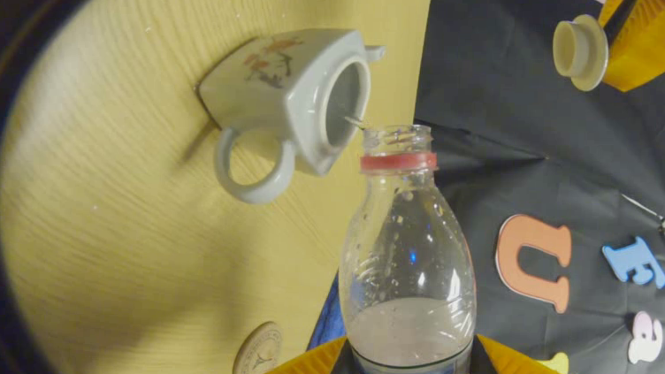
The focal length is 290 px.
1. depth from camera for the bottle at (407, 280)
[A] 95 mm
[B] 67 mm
[A]
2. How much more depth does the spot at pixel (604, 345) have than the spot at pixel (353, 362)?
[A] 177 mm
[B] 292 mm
[B]
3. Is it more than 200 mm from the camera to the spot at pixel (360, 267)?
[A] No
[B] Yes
[A]
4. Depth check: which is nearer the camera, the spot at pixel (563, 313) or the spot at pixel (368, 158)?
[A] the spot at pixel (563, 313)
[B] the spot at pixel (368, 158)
[B]
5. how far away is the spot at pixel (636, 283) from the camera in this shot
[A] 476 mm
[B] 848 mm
[A]
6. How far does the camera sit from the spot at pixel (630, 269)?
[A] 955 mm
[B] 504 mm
[B]
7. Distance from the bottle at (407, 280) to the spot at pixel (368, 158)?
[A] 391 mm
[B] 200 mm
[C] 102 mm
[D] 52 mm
[D]
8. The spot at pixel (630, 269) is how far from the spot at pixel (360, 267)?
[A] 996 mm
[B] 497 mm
[A]
